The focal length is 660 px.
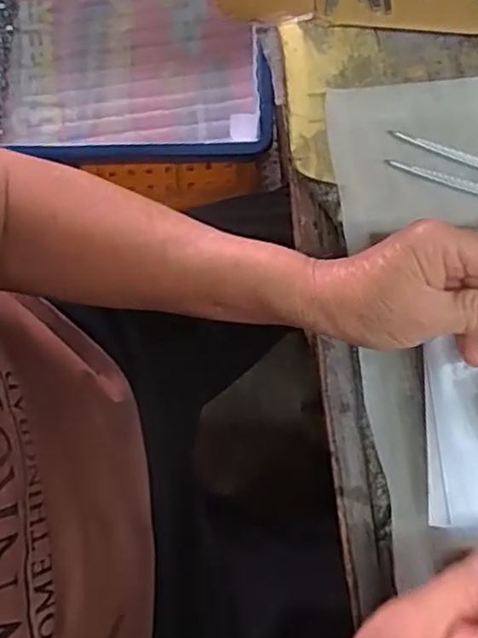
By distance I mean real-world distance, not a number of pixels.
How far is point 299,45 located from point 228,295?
0.676 ft

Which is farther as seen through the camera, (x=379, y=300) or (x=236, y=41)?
(x=236, y=41)

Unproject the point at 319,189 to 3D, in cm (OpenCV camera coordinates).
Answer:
(5.2, -8.5, 41.8)

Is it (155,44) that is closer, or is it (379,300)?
(379,300)

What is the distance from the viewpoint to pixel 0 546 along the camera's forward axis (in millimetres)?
298

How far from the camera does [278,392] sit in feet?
2.940

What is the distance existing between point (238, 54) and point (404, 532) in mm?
548

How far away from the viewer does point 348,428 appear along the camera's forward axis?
415mm

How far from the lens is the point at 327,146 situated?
0.434 m

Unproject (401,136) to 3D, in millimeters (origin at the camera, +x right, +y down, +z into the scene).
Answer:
(111, -125, 433)

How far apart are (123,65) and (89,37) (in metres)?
0.051

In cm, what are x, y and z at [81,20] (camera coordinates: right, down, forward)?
(-18.2, -34.5, 71.5)

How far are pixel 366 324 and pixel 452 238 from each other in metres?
0.059

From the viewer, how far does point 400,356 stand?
1.356 ft

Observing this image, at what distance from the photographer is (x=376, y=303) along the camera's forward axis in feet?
1.056

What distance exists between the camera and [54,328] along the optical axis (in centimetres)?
44.6

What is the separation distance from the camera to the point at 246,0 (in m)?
0.397

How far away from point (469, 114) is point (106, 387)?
0.305 m

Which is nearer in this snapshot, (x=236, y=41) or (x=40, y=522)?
(x=40, y=522)

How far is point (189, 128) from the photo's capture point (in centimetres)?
71.5

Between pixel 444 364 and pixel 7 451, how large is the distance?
0.229 metres
